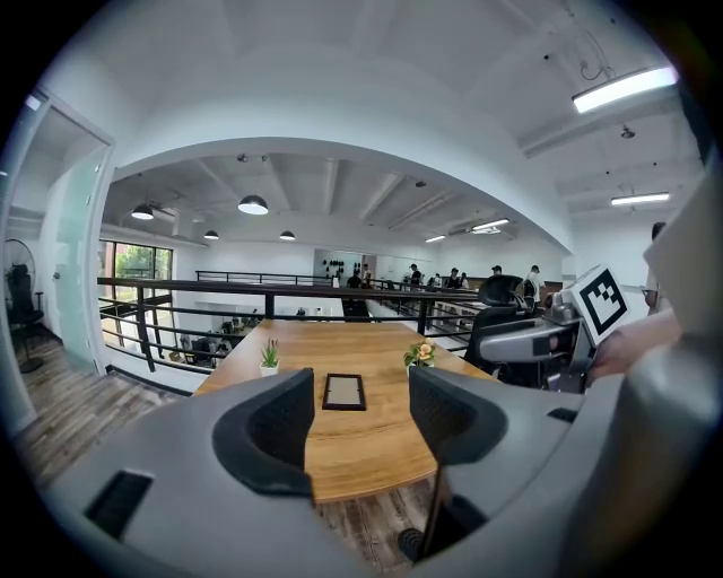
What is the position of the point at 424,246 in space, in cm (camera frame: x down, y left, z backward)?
(-150.0, -230.2, -601.8)

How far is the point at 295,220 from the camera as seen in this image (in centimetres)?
539.7

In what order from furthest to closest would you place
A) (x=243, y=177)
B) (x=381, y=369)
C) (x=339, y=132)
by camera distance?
(x=243, y=177)
(x=339, y=132)
(x=381, y=369)

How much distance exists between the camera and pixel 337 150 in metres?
1.193

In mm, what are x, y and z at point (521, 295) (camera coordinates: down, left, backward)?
(43, -832, -699)

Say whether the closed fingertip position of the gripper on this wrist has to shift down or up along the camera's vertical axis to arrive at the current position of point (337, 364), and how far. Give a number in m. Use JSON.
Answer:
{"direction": "down", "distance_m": 0.239}

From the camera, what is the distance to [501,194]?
1588 millimetres

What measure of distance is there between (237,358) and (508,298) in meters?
1.293

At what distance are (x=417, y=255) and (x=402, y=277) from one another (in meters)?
0.971

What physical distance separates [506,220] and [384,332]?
495.3 centimetres

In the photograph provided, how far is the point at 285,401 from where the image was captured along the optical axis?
0.198 feet

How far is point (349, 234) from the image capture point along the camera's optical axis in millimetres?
5846

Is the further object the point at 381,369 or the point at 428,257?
the point at 428,257

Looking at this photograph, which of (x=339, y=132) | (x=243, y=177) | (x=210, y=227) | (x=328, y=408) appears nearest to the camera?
(x=328, y=408)

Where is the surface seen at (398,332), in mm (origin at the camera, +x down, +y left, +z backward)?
(288, -228, -1044)

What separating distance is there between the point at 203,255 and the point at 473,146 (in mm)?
7702

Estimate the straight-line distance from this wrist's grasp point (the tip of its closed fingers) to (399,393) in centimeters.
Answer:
45.2

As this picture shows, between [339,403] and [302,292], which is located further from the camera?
[302,292]

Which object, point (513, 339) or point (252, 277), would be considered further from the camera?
point (252, 277)

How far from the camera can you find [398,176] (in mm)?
3225

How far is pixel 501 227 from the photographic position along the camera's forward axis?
3983 mm

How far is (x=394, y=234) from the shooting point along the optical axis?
5.926 m

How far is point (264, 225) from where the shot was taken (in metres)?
5.156

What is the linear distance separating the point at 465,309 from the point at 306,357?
266.9cm

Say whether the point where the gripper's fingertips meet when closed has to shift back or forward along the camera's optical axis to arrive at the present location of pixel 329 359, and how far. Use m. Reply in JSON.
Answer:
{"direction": "forward", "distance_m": 0.522}

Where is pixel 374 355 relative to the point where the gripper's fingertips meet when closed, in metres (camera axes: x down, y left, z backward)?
(0.242, -0.046, -0.597)

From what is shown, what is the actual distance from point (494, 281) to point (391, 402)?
2.568 ft
